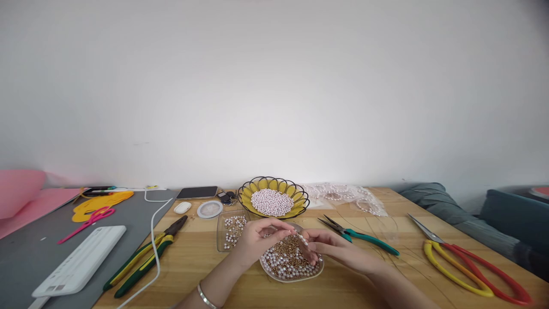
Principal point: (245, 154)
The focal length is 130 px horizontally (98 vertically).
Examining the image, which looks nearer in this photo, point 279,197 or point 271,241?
point 271,241

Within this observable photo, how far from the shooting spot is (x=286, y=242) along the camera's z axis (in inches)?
12.80

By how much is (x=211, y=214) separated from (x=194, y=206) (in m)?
0.076

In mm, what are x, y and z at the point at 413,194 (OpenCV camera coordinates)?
(592, 186, 472)

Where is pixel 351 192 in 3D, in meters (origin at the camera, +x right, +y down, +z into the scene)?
(0.365, 0.171, 0.461)

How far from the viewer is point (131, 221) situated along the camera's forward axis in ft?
1.323

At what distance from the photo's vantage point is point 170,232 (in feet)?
1.175

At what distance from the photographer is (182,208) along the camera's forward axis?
1.428 feet

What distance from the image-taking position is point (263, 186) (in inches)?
20.13

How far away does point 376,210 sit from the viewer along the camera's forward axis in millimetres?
408

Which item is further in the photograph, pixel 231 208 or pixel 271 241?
pixel 231 208

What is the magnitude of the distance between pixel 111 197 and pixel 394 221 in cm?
93.5

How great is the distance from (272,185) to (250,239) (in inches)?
11.36

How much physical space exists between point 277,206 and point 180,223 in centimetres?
29.4

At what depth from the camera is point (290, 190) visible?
0.473 meters

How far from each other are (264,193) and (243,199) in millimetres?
93

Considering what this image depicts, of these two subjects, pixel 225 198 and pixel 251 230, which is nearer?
pixel 251 230

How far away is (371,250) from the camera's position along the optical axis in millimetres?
307

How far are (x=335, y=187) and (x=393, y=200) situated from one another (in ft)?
0.610

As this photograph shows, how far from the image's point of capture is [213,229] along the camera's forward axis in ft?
1.229

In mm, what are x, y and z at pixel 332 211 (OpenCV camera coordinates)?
(269, 231, 416)
